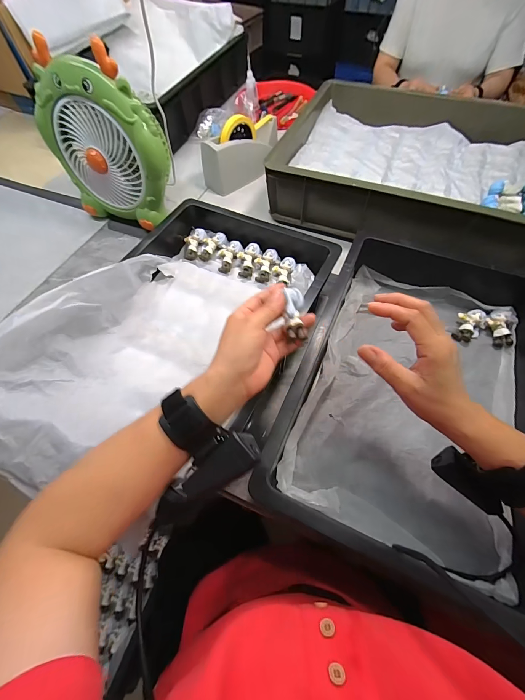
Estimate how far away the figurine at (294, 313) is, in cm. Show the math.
Endpoints: (291, 287), (296, 339)
Real size: about 5.7 cm
Size in the image = sqrt((296 - 291)^2 + (339 - 287)^2) = 52 px
Focal length: about 290 px
Distance from the camera = focal length * real size / size in the image = 290 * 5.7 / 52 = 31.8 cm
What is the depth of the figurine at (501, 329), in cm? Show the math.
Endpoints: (499, 310), (499, 348)
Real size: about 6.2 cm
Size in the image = 348 - 310 = 38 px
Distance from the camera = focal length * real size / size in the image = 290 * 6.2 / 38 = 47.3 cm
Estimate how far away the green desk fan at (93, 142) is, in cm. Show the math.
Endpoints: (34, 30), (151, 230)
Real size: about 42.9 cm
Size in the image = sqrt((151 - 34)^2 + (230 - 30)^2) = 232 px
Distance from the camera = focal length * real size / size in the image = 290 * 42.9 / 232 = 53.6 cm
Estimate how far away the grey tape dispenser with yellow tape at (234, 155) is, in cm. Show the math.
Endpoints: (233, 115), (232, 192)
Real size: about 17.7 cm
Size in the image = sqrt((233 - 232)^2 + (192 - 115)^2) = 77 px
Distance from the camera = focal length * real size / size in the image = 290 * 17.7 / 77 = 66.7 cm
